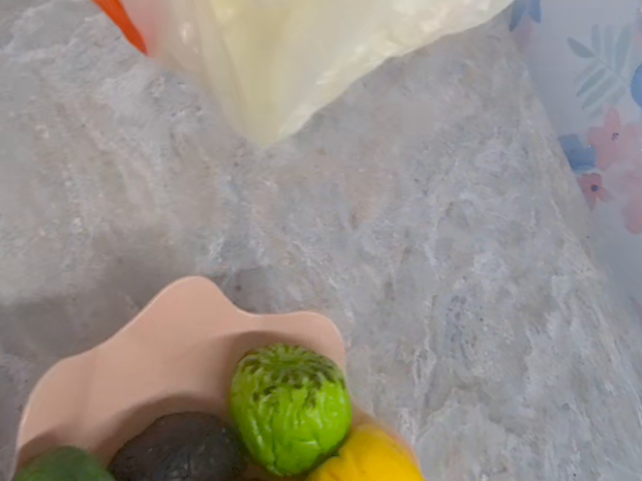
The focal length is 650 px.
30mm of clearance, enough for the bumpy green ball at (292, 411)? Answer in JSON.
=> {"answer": false}
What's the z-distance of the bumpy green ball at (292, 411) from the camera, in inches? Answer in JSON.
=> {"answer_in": 13.8}
